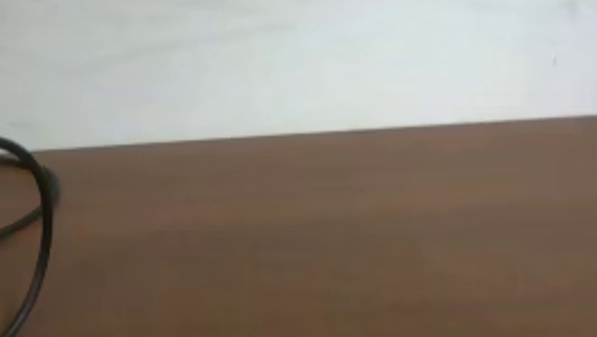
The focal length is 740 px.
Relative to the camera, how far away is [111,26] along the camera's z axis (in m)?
0.572

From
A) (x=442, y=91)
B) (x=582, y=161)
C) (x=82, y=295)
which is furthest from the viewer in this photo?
(x=442, y=91)

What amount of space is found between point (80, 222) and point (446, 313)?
24.5 centimetres

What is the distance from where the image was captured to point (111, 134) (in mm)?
607

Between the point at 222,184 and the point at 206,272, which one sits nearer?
the point at 206,272

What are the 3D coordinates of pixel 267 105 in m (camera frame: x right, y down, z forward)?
(-0.028, -0.053, 0.633)

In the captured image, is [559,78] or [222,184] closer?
[222,184]

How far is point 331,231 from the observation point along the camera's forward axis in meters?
0.500

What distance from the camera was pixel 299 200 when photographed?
53.9 centimetres

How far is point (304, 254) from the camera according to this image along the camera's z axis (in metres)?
0.474

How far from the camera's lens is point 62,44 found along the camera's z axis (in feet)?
1.859

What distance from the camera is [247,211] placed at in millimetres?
520

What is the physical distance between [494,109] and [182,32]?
28.3 cm

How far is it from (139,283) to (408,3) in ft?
1.093

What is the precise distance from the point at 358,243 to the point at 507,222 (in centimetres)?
10.8

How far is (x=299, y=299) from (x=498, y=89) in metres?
0.335

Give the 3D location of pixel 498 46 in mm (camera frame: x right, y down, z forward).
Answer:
(162, -100, 664)

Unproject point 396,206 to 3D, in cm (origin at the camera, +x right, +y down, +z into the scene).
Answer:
(6.7, 2.8, 53.9)

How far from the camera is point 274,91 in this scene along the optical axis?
62.9 centimetres

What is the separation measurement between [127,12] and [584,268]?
36.6cm

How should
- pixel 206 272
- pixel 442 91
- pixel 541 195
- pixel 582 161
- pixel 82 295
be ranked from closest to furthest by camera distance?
1. pixel 82 295
2. pixel 206 272
3. pixel 541 195
4. pixel 582 161
5. pixel 442 91

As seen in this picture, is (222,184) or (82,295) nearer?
(82,295)

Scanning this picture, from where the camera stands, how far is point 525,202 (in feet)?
1.815
